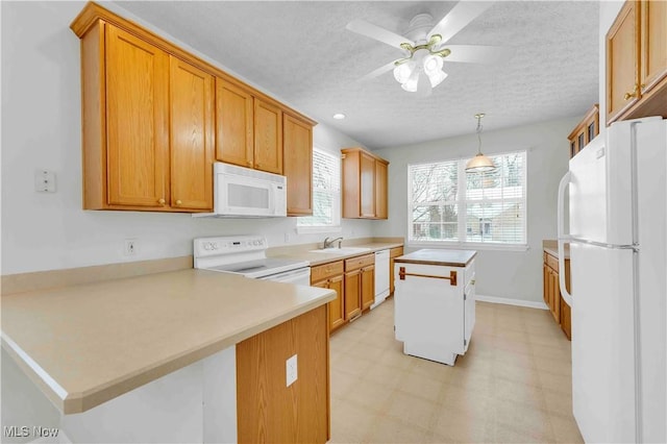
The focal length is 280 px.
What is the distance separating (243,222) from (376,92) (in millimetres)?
1994

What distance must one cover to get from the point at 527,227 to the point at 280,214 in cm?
370

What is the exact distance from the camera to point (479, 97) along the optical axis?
3.19 m

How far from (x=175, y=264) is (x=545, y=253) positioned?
14.8 feet

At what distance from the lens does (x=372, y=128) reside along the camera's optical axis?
4293mm

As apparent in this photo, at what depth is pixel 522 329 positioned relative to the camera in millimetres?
3215

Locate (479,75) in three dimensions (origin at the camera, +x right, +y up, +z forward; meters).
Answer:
(1.42, 1.42, 2.72)

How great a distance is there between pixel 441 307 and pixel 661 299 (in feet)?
4.88

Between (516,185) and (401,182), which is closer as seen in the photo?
(516,185)

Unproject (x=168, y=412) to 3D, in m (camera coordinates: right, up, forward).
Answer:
(-0.56, -0.65, 0.95)

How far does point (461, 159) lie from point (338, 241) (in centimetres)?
246

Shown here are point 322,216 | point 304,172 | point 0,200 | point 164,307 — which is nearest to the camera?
point 164,307

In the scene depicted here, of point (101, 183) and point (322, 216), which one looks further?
point (322, 216)

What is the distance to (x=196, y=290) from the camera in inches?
58.0

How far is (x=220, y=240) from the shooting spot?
2406mm

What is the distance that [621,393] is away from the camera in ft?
3.83

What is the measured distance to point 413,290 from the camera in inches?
102

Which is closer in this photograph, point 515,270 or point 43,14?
point 43,14

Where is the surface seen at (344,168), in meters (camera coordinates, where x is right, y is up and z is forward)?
(0.17, 0.85, 4.45)

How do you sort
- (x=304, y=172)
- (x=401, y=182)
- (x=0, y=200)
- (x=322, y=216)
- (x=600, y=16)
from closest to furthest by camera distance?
(x=0, y=200) < (x=600, y=16) < (x=304, y=172) < (x=322, y=216) < (x=401, y=182)

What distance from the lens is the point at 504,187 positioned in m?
4.34

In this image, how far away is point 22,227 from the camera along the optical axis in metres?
1.47

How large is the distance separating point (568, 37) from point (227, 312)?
3.02 meters
